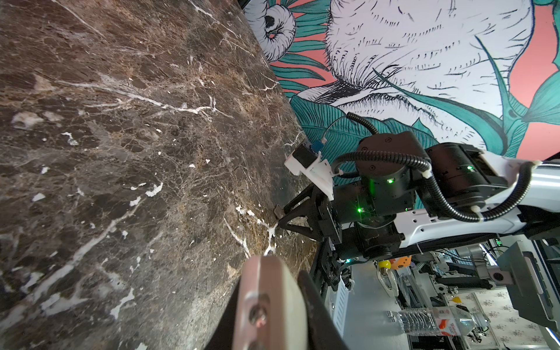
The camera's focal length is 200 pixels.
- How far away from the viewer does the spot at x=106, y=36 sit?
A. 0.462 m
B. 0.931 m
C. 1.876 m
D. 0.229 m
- D
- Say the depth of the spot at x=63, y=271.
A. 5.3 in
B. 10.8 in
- A
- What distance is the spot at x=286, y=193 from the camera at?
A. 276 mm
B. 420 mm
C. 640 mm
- B
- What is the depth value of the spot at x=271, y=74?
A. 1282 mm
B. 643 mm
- B
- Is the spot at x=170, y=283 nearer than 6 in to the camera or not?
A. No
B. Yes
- A
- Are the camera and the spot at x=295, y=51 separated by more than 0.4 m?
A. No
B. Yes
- B
